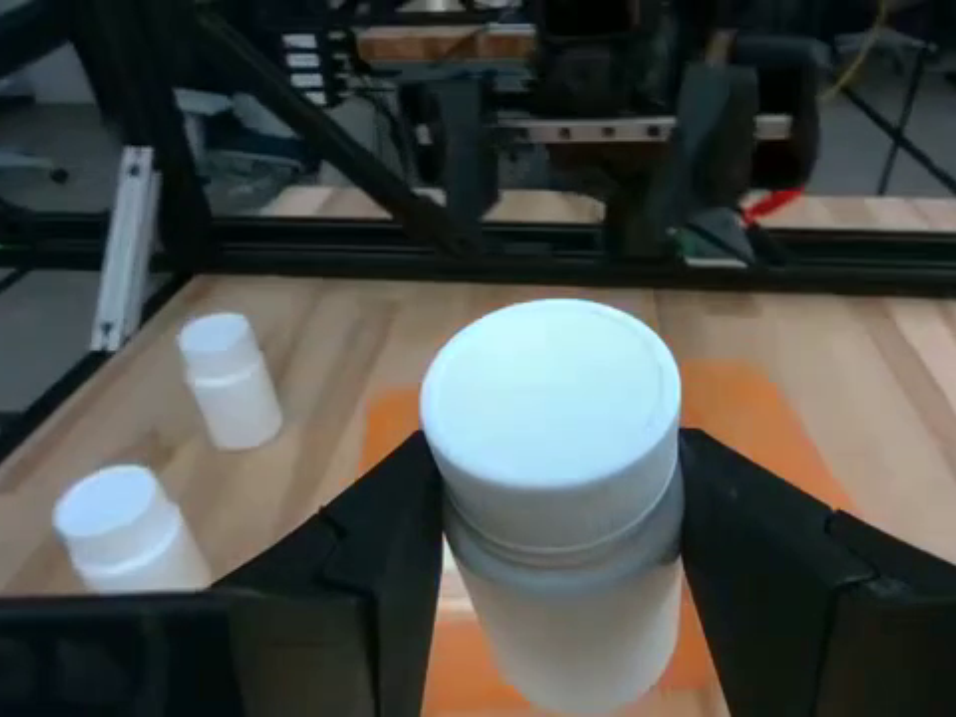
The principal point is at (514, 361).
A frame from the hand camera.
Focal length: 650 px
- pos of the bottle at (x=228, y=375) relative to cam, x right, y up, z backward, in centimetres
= (-14.6, -1.1, -33.7)
